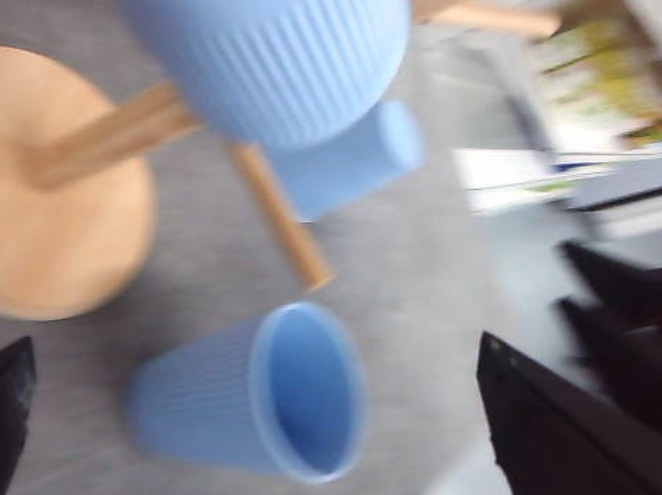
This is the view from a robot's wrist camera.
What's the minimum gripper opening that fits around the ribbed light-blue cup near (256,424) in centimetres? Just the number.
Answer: 6.8
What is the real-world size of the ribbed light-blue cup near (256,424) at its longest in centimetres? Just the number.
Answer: 12.0
